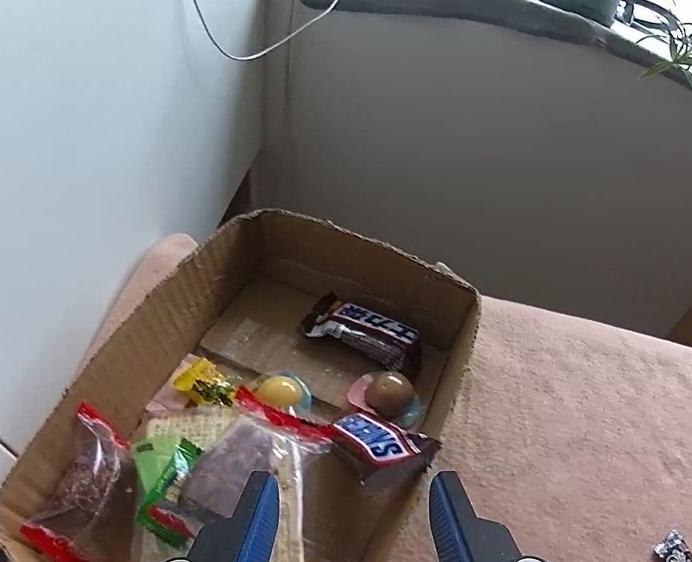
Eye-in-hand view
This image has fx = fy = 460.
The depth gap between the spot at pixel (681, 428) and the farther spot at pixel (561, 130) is 349 mm.
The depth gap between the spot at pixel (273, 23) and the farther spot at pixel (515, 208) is 170 mm.
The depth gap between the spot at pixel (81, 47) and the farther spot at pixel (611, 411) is 56 mm.
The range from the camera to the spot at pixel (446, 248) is 822 mm.
